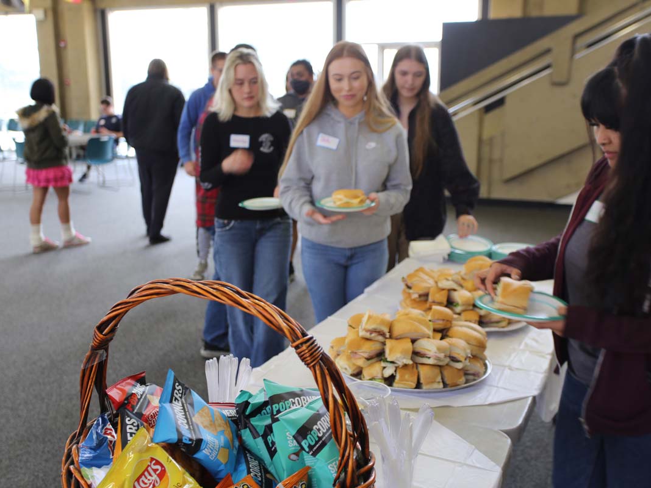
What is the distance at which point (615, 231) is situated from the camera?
94cm

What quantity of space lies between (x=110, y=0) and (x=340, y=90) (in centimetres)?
1047

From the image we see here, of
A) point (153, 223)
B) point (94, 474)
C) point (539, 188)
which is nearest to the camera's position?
point (94, 474)

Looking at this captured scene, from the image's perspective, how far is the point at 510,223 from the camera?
608 cm

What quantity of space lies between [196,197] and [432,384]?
2613mm

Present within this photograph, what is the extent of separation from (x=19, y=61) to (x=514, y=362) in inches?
504

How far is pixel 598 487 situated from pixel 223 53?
342 cm

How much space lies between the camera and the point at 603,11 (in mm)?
6229

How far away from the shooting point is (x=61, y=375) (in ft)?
8.76

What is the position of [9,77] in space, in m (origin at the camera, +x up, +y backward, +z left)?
(3.46, -11.72, 6.58)

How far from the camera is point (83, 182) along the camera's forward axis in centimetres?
864

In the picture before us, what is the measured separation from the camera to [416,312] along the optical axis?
127 cm

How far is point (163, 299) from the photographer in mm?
3729

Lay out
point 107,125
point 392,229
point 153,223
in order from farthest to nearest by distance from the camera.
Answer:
1. point 107,125
2. point 153,223
3. point 392,229

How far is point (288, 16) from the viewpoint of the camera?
32.0 ft

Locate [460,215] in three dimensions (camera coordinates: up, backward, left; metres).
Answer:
(0.12, -2.34, -0.57)

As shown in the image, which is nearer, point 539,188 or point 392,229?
point 392,229

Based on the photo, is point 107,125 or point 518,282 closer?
point 518,282

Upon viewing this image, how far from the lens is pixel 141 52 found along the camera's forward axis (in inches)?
434

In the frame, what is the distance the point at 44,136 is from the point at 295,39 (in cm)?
619

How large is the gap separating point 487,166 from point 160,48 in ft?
23.2

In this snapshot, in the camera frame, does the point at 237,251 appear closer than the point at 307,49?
Yes

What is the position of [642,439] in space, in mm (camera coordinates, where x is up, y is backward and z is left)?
(-372, -1046, -603)
